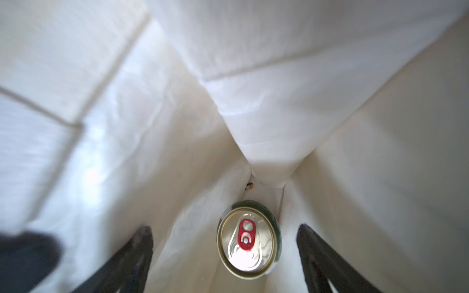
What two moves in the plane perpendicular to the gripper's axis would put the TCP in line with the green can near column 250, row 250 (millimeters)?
23 mm right, 61 mm down
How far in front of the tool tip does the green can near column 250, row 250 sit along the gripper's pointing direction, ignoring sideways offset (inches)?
roughly 1.2 in
